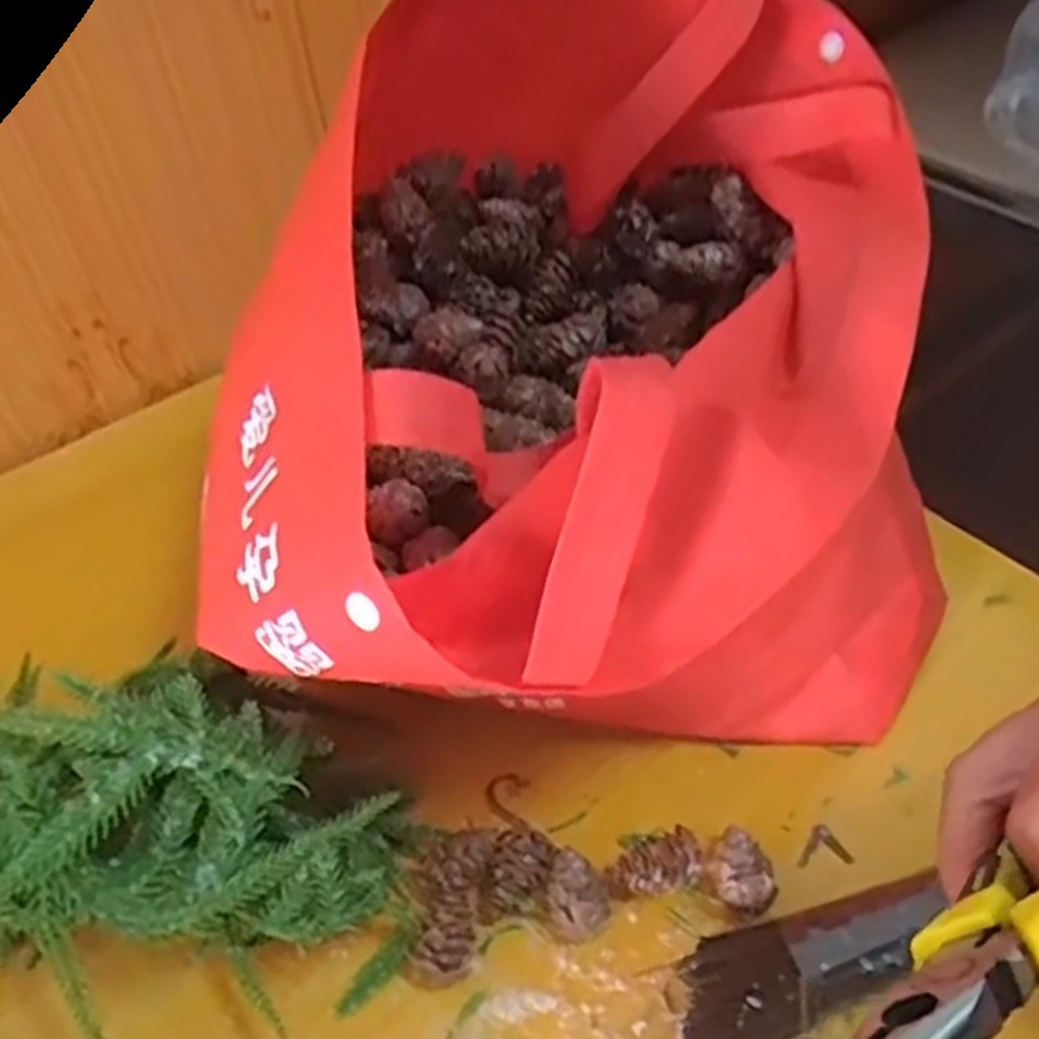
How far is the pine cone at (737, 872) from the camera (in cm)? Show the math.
Endpoints: (741, 828), (741, 918)
Physical size ~ 3.4 cm
Size in the image = 918 - 828 = 90 px
Focal length ~ 1040 px
Distance from the camera = focal length * physical size / size in the image = 1040 * 3.4 / 90 = 39.3 cm
